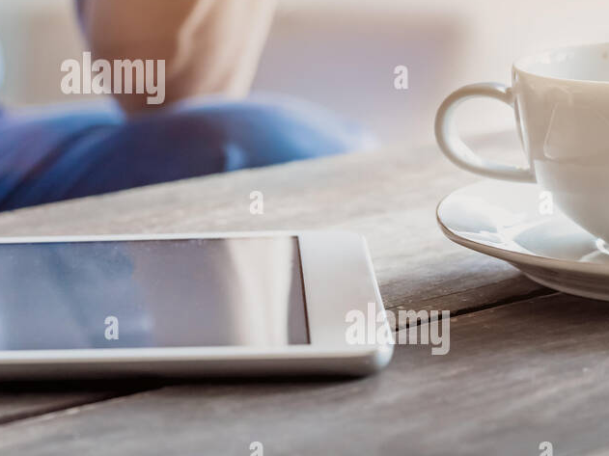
Q1. Depth to the cup handle, please. In meters, please. Leave out the unit.
A1. 0.396

Q2. Give the depth of the point at x=560, y=118 relative to the camera. In meters, please. Leave out the unit.
A2. 0.358

Q3. How far is the cup handle at pixel x=462, y=148 away from the point at x=123, y=434? In meters, please. Leave out the unit.
A3. 0.130

Q4. How far back from the lens is the point at x=123, y=434? In meters, please. Leave out the unit.
A4. 0.315

Q5. Would the point at x=208, y=415 be more than 0.8 metres from the camera in this shot?
A5. no

